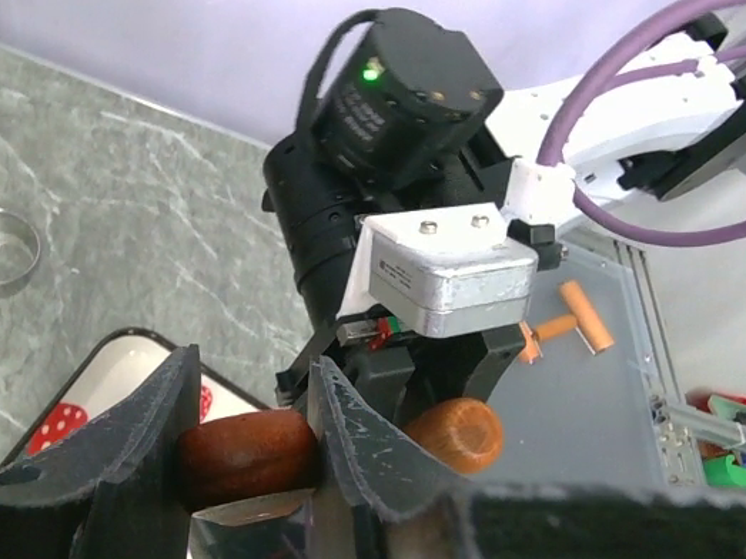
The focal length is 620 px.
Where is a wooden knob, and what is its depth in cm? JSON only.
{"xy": [455, 429], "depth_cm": 22.8}
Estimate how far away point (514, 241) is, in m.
0.197
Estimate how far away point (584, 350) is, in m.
0.869
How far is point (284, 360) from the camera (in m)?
0.673
